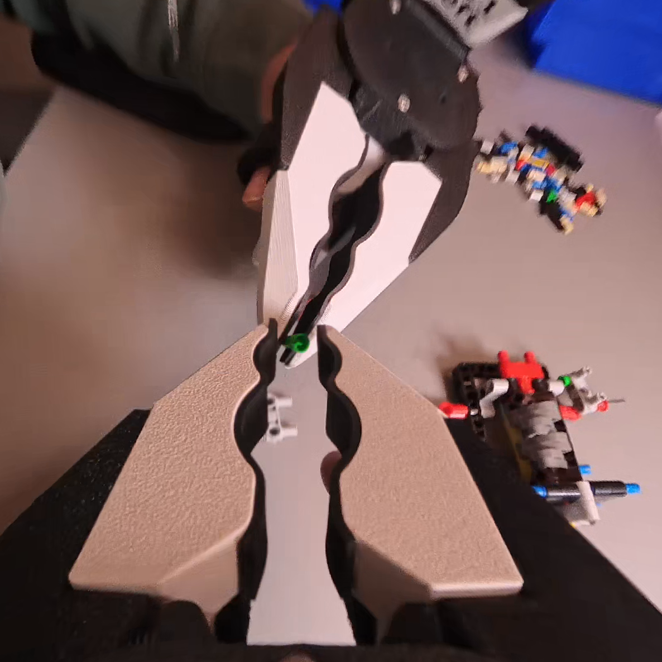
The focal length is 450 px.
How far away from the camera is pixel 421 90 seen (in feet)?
0.646

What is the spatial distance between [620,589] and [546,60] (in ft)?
1.704

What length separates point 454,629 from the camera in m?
0.058

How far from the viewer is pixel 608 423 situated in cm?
26.9

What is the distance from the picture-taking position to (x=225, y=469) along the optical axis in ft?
0.257

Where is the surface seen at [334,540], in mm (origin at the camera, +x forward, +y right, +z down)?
(80, 0, 39)

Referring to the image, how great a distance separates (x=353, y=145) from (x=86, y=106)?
9.56 inches

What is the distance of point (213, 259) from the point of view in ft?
0.890

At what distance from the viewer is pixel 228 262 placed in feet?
0.895

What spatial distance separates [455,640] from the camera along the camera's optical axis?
2.29 inches

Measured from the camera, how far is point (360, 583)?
7.0 cm

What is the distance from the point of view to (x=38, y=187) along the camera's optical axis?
271 mm

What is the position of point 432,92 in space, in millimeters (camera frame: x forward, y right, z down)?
(200, 40, -97)

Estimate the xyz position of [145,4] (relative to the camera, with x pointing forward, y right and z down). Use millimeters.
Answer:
(272, -110, -187)
